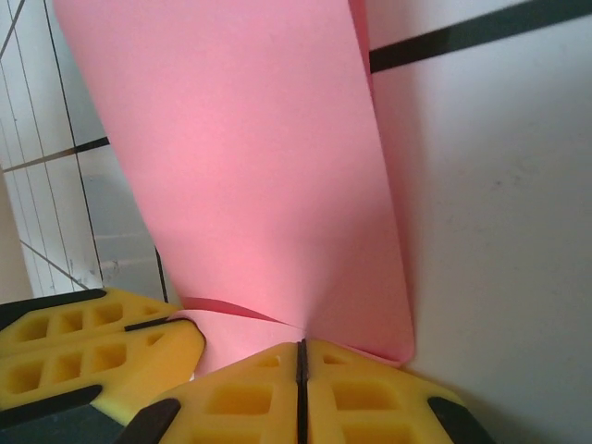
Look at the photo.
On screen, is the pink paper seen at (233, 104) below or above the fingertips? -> Above
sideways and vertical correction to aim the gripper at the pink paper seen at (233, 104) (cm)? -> Left 1.7 cm, up 5.9 cm
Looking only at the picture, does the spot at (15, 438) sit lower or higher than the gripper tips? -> Lower
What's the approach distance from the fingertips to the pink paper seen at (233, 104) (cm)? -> 2.4 cm
